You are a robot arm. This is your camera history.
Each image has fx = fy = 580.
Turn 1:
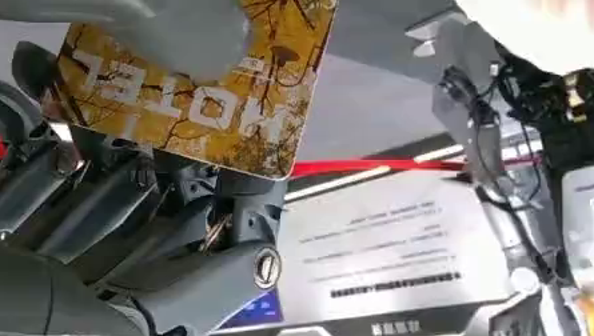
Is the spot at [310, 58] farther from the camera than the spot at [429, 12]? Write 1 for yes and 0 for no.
0

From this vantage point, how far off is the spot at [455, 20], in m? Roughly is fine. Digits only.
3.2

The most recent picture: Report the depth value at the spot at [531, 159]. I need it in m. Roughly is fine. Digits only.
1.8

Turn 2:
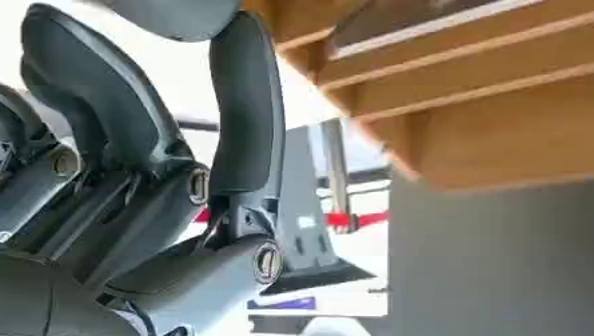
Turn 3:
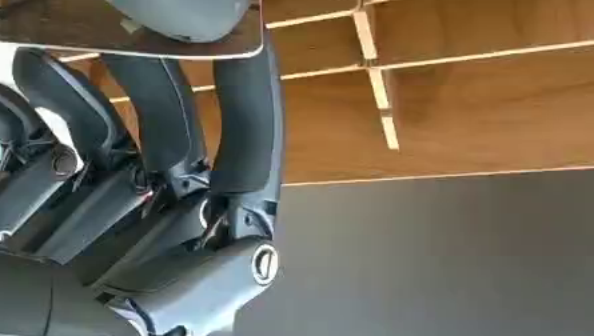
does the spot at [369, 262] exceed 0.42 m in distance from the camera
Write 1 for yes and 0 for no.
0

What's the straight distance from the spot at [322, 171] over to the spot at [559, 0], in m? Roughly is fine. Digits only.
0.1

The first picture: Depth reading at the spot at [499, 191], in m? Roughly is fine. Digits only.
1.8

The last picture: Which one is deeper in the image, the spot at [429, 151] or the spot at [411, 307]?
spot at [411, 307]

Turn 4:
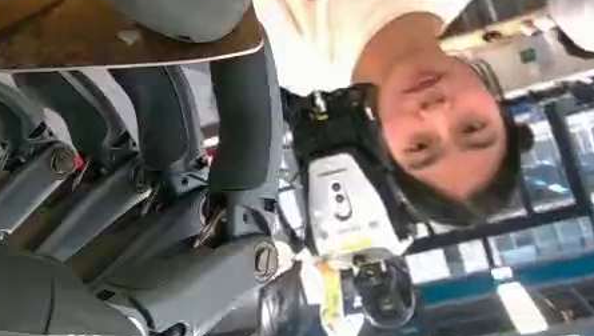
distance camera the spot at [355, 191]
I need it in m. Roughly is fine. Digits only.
1.9

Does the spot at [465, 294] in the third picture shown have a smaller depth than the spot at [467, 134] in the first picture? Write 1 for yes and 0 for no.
1

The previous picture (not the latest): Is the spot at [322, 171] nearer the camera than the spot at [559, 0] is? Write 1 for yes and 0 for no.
0

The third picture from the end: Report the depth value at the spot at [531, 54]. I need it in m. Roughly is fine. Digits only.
0.2

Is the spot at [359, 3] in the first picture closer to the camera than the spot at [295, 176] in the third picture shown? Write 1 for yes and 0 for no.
0

